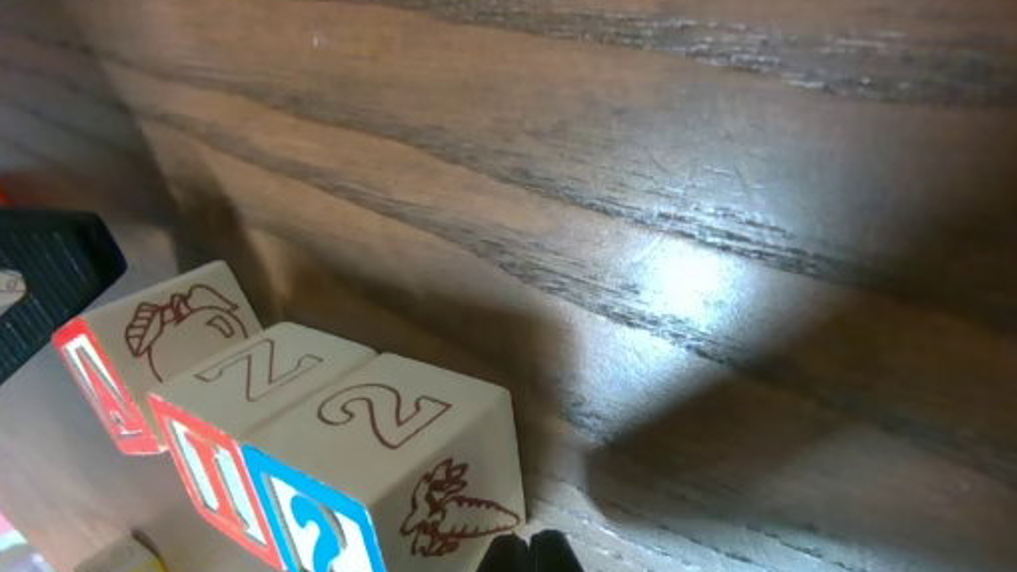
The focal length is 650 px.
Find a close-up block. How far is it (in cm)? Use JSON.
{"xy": [132, 343], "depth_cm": 12.1}
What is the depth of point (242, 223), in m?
0.124
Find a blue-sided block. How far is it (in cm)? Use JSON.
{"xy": [322, 529], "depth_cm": 9.3}
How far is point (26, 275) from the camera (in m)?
0.130
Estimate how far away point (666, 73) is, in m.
0.063
